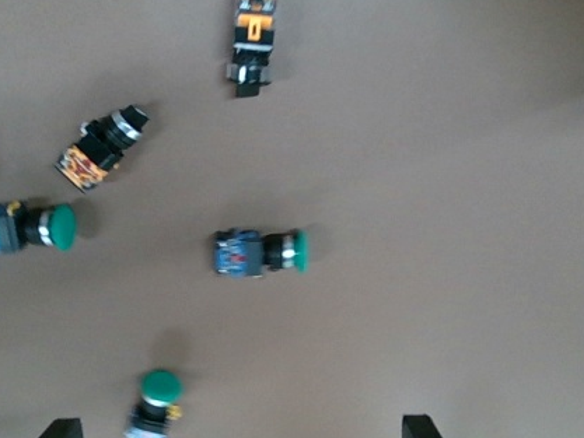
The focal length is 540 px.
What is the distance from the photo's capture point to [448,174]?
1.598 feet

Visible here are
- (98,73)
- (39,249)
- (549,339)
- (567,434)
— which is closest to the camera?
(98,73)

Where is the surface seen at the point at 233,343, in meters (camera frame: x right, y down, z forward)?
(-0.057, 0.121, 0.523)

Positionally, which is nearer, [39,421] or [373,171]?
[373,171]

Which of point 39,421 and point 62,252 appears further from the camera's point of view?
point 39,421

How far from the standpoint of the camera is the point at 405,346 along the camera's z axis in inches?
21.57

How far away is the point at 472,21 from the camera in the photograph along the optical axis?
0.442m

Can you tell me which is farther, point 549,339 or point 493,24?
point 549,339

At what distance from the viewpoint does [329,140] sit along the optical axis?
1.518ft

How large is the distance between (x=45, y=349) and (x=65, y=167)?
19.1 centimetres

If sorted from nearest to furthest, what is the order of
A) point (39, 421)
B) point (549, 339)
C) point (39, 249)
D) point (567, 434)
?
1. point (39, 249)
2. point (39, 421)
3. point (549, 339)
4. point (567, 434)

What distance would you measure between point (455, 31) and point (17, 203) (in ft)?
1.257

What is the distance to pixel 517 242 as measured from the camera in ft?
1.705

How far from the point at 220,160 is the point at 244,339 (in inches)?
7.04

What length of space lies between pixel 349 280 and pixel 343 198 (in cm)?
8.3

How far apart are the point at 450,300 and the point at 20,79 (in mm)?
429

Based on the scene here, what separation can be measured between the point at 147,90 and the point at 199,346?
0.244 meters

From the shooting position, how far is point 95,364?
512mm

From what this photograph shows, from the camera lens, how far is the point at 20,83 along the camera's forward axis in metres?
0.416

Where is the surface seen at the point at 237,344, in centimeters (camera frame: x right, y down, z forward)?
(-5.3, 12.3, 52.4)

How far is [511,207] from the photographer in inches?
19.91

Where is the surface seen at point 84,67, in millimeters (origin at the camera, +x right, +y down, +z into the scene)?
(-161, -118, 418)

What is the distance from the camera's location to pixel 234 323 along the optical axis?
0.515 meters
